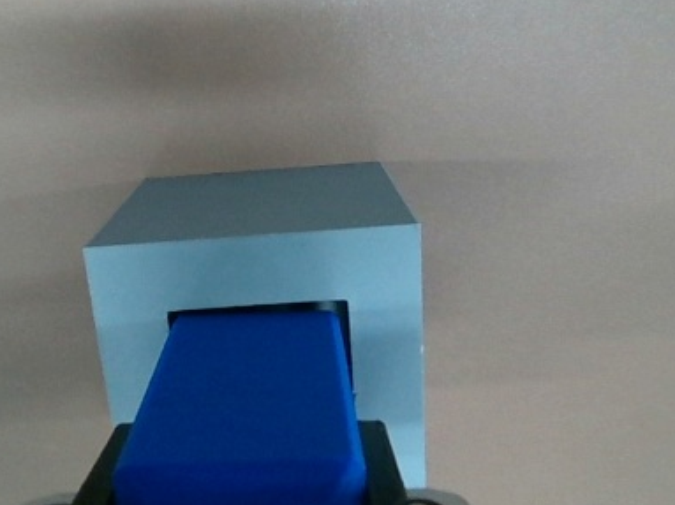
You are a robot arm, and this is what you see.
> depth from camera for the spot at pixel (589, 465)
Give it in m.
~0.304 m
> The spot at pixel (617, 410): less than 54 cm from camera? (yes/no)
yes
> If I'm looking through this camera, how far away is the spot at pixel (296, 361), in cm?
~15.7 cm
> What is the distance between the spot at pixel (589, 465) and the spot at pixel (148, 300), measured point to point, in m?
~0.214 m
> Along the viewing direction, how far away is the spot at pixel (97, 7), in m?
~0.229 m
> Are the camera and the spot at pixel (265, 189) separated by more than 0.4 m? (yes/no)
no
